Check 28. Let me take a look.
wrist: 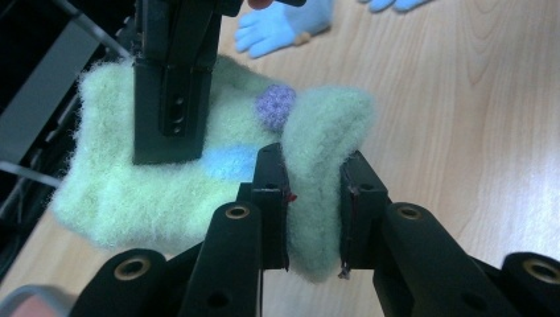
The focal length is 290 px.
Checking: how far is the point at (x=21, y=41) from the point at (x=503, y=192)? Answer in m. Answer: Straight line: 1.831 metres.
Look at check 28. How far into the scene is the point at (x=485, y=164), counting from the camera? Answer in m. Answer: That's 0.198 metres.
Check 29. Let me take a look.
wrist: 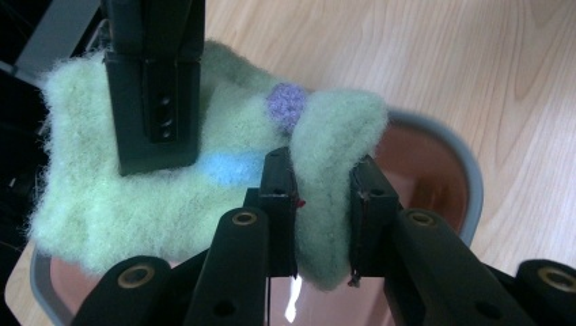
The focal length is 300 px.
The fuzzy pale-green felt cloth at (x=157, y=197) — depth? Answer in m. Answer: That's 0.101 metres.
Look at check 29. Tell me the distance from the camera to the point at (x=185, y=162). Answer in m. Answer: Its depth is about 0.089 metres.
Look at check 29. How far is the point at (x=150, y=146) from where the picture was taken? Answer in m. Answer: The camera is 0.091 metres from the point at (x=150, y=146).
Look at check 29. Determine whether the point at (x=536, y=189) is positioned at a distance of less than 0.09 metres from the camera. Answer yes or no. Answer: no
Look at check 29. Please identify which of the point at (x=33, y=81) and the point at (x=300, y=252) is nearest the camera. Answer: Looks like the point at (x=300, y=252).
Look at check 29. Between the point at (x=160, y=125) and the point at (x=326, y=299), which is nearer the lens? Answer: Looks like the point at (x=160, y=125).
